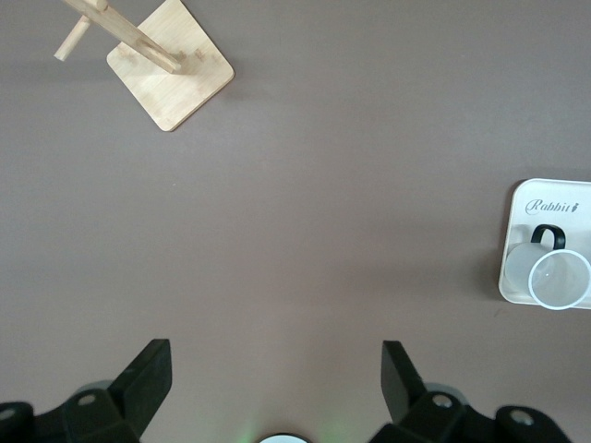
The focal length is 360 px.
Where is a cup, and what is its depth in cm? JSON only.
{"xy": [552, 274], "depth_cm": 60.5}
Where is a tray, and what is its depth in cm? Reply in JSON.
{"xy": [542, 200], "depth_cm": 60.9}
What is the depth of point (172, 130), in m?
0.623
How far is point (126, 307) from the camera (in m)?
0.676
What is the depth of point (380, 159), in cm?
61.5
